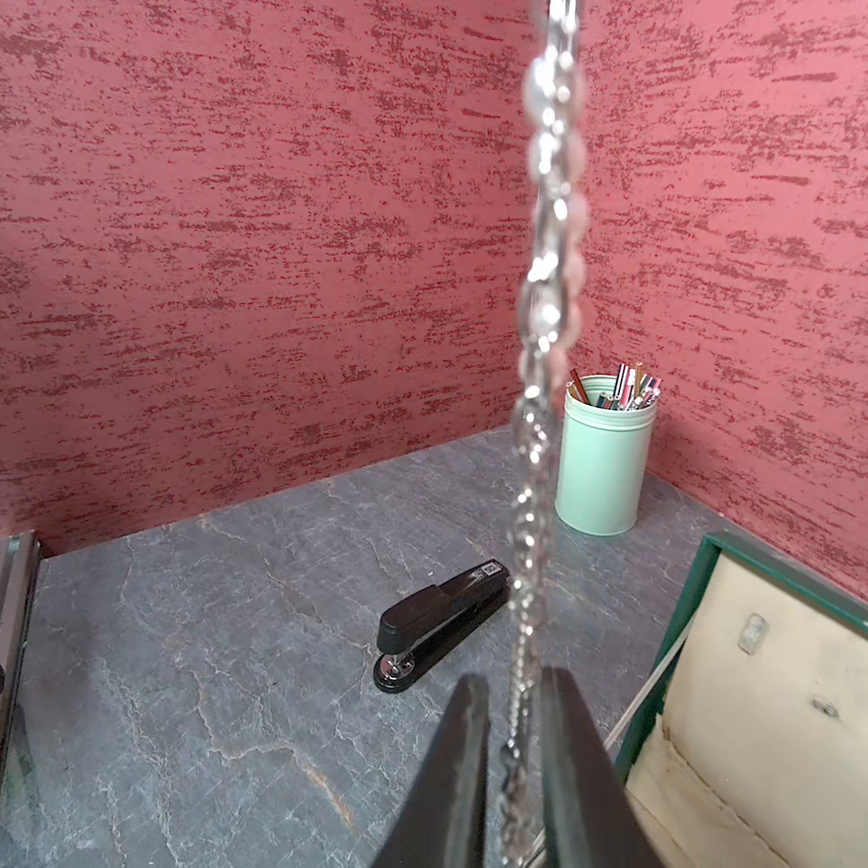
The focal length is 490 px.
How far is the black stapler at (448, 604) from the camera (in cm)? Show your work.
Physical span ≈ 14.7 cm
Opposite edges: (372, 671), (498, 561)
Span in the image = √((498 - 372)² + (671 - 561)²) = 167 px
Distance from the camera = focal length × physical span / span in the image = 490 × 14.7 / 167 = 43.1 cm
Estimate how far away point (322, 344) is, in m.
0.687
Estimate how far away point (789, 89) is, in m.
0.511
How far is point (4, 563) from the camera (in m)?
0.515
